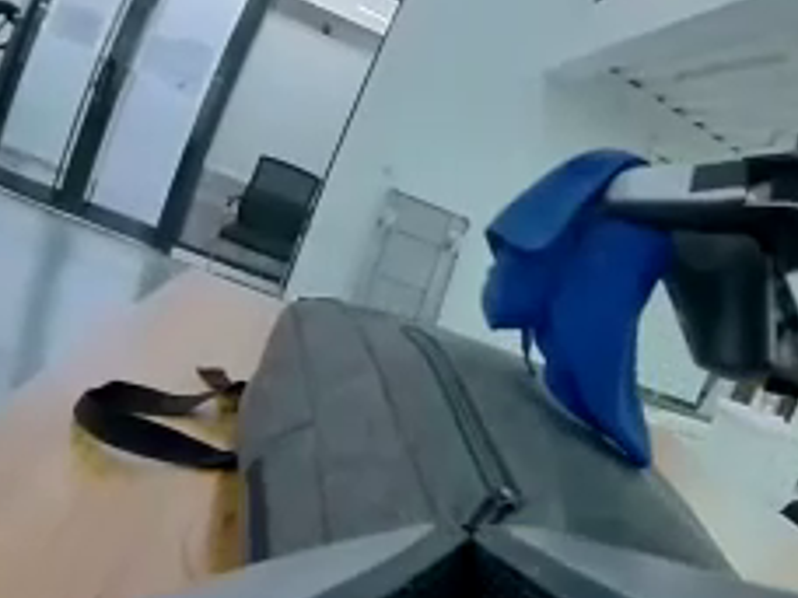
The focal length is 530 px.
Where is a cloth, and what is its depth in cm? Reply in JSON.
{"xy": [575, 274], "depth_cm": 29.6}
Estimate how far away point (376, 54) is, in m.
3.625
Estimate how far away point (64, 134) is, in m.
3.285
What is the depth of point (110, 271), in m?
2.829
